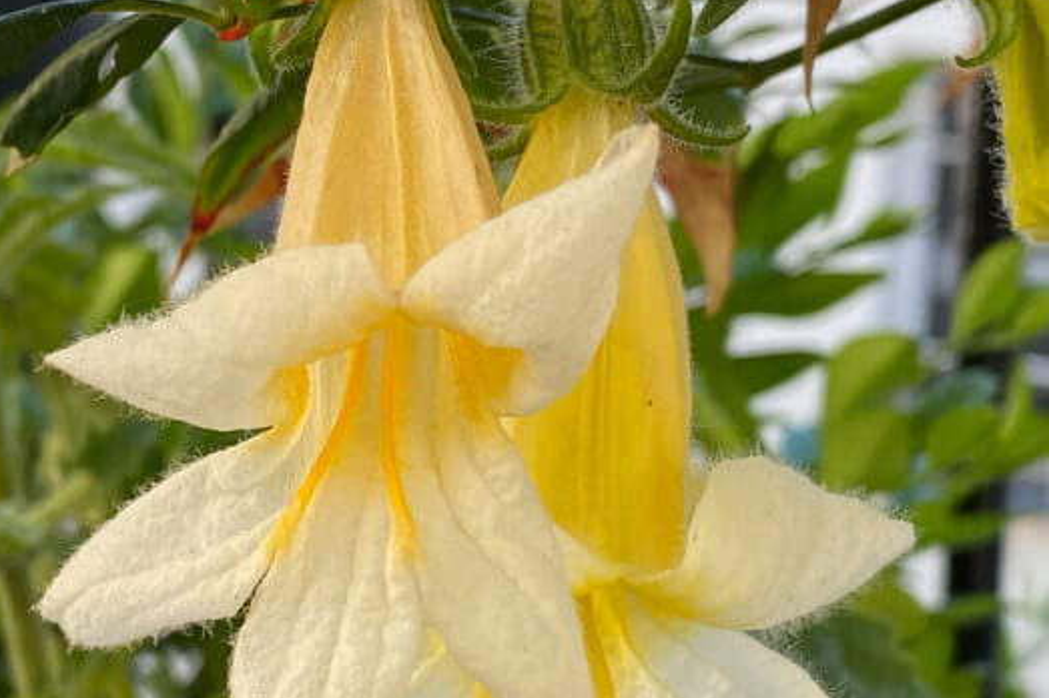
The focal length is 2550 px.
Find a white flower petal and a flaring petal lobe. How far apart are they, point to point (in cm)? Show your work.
White flower petal: pixel (492, 556), depth: about 18.8 cm
Flaring petal lobe: pixel (235, 337), depth: about 18.0 cm
Difference in the image plane: about 2.4 cm
Depth difference = 18.8 - 18.0 = 0.8 cm
Total distance = sqrt(difference in the image plane^2 + depth difference^2) = sqrt(2.4^2 + 0.8^2) = 2.5 cm
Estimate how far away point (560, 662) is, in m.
0.182
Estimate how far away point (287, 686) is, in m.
0.187
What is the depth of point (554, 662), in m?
0.182
